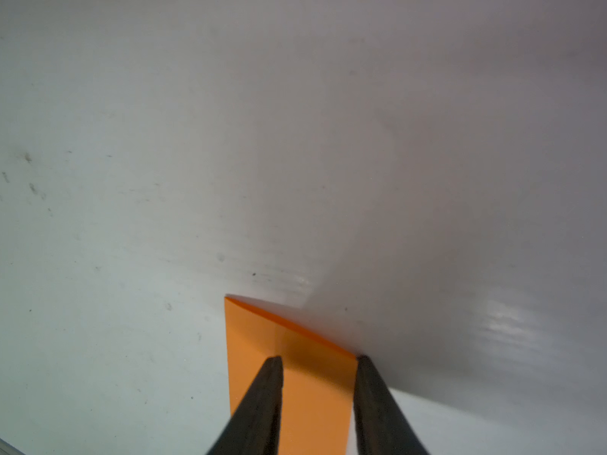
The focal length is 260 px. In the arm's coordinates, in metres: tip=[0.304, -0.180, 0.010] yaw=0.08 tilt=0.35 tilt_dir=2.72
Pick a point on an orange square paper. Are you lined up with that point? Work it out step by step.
Orange square paper: at (320, 367)
Going straight down, the gripper lands at: (321, 362)
Gap right in the picture ≈ 0.000 m
Gap up in the picture ≈ -0.002 m
Picture right, in the arm's axes = (cos(yaw), sin(yaw)) = (cos(0.08), sin(0.08)) = (0.997, 0.080)
Picture up, in the arm's axes = (-sin(yaw), cos(yaw)) = (-0.080, 0.997)
Move = gap right × picture right + gap up × picture up = 0.000 × (0.997, 0.080) + (-0.002) × (-0.080, 0.997) = (0.000, -0.002) m
New position = tip + move = (0.304, -0.180) + (0.000, -0.002) = (0.304, -0.182) m
Length of the move = √(0.000² + (-0.002)²) = 0.002 m
Lined up (within 0.02 m)? 0.002 < 0.02, so yes
